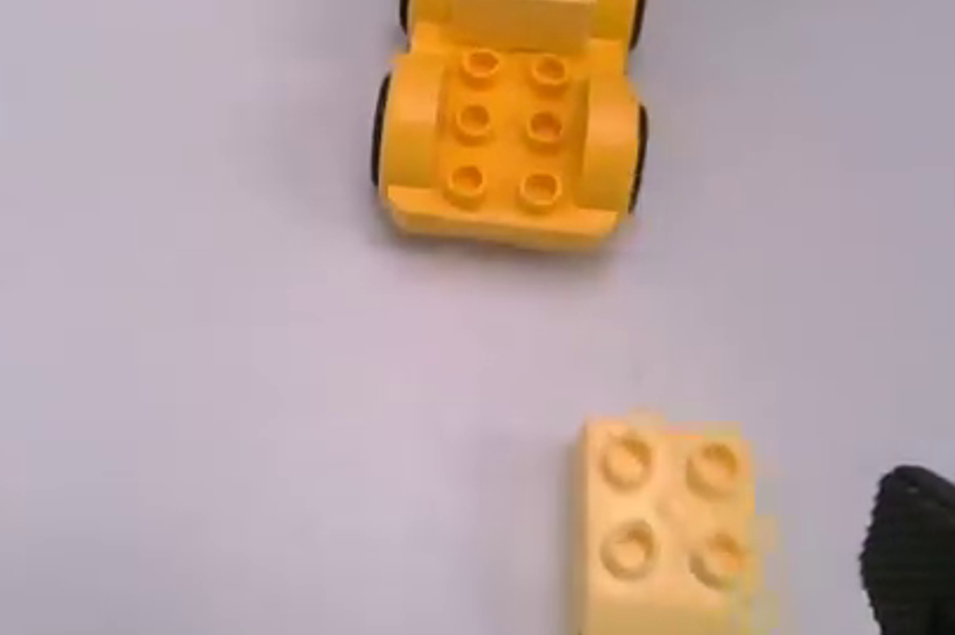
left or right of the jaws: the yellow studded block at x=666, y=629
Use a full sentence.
Horizontally, the yellow studded block at x=666, y=629 is offset from the gripper to the right.
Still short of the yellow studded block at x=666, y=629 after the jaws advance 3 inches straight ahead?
No
